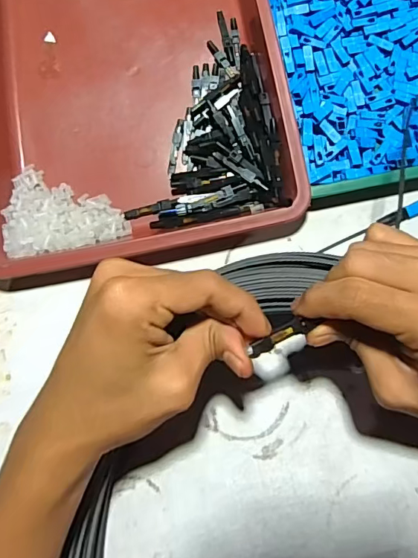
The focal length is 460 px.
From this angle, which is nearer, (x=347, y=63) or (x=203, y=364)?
(x=203, y=364)

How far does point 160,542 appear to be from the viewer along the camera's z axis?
331mm

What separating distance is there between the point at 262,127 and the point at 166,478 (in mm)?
264

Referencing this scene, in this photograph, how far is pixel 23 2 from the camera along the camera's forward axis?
0.41 metres

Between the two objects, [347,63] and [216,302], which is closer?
[216,302]

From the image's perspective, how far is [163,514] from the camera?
0.34m

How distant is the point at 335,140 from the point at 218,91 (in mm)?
118

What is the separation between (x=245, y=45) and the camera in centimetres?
39.9

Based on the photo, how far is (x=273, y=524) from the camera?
0.33 m

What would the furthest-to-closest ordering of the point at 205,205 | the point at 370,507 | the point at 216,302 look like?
the point at 205,205 → the point at 370,507 → the point at 216,302

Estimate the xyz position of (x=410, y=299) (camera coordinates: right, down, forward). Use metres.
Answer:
(0.093, 0.007, 0.213)

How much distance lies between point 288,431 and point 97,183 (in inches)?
9.97

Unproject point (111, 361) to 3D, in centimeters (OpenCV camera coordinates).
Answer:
(-4.3, 3.2, 23.0)

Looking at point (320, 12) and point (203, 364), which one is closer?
point (203, 364)

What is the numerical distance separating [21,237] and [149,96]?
165 millimetres

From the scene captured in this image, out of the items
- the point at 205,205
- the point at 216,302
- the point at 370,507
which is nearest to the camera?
the point at 216,302

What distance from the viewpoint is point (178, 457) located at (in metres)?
0.35

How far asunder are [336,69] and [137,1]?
20.9 centimetres

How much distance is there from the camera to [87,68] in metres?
0.41

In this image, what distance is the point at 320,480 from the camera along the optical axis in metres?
0.33

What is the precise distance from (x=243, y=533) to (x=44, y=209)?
0.900ft

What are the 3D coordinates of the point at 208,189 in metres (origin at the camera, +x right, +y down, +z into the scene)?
(0.000, -0.081, 0.393)

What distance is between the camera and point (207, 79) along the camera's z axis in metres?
0.40
